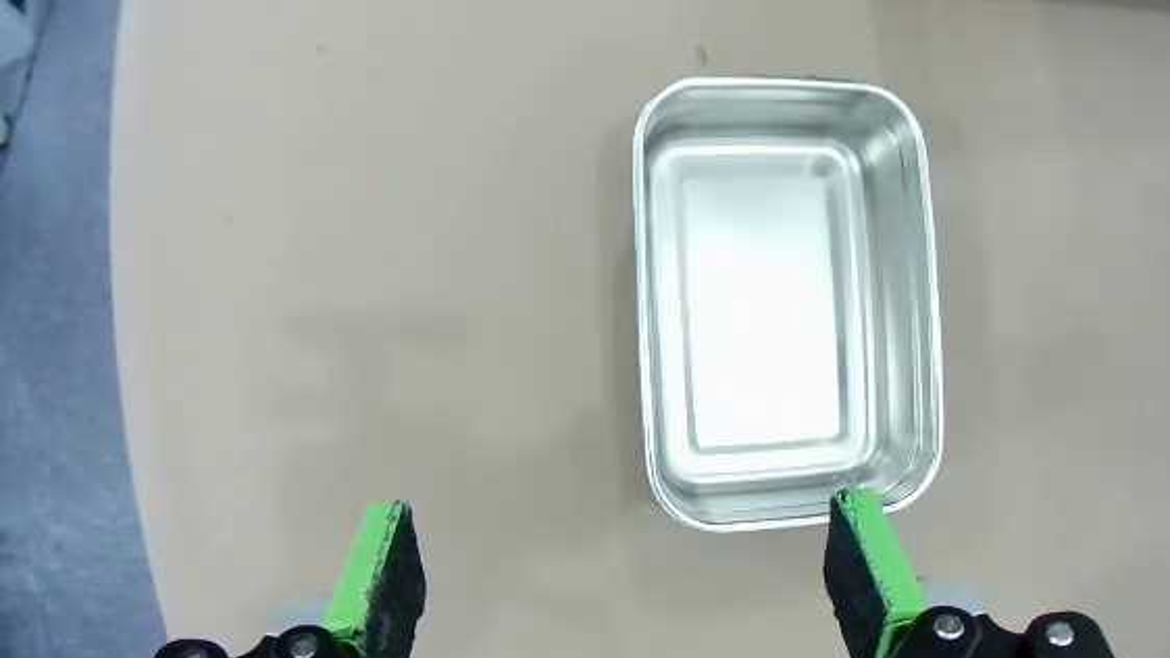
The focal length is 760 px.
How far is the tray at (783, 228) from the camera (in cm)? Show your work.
True size ≈ 19.8 cm
Edge pixels: (779, 80), (796, 524)
Size in pixels = √((796 − 779)² + (524 − 80)²) = 444 px
Distance from the camera = focal length × true size / size in pixels = 760 × 19.8 / 444 = 33.9 cm
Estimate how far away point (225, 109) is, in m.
0.339
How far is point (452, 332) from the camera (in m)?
0.346
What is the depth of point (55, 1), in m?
1.193
